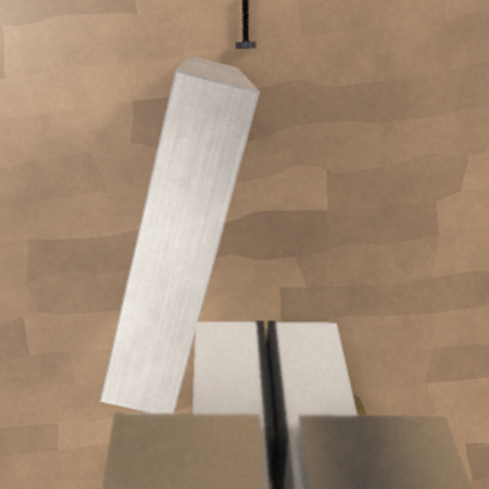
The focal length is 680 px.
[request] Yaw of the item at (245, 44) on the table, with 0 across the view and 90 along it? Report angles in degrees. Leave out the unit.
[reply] 90
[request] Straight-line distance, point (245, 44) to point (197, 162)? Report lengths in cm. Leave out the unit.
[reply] 22
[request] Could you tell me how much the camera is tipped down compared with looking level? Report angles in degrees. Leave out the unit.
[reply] 73
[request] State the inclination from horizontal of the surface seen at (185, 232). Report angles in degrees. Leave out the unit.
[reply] 0
